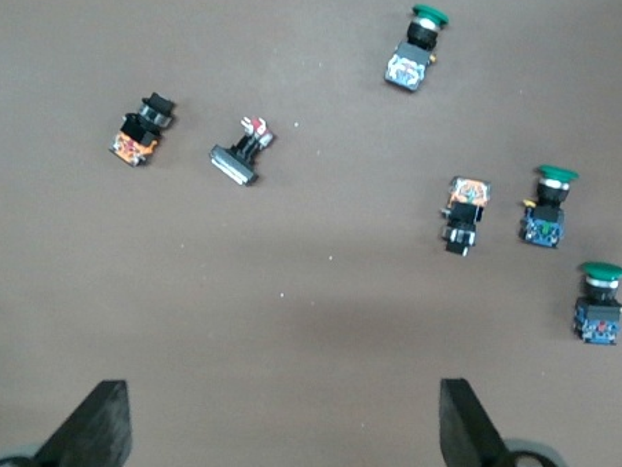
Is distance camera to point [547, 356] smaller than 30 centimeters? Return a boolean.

false

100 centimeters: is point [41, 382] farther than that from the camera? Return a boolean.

false

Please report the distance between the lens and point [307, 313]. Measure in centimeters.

58.5 centimeters

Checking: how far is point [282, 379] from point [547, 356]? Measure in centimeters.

28.5 centimeters

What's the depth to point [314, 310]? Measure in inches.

23.0 inches

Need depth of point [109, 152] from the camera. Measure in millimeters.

580 millimeters

